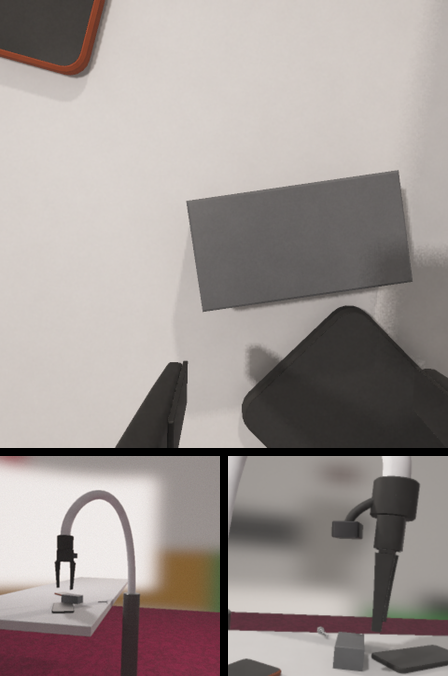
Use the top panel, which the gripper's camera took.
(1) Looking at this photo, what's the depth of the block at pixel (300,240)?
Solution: approx. 15.7cm
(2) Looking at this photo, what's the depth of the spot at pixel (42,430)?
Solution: approx. 19.7cm
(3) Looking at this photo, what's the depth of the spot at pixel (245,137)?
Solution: approx. 19.0cm
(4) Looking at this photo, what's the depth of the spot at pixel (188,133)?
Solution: approx. 19.0cm
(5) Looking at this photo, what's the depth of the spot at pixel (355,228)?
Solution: approx. 15.7cm
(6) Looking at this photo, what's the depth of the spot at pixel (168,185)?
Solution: approx. 19.1cm
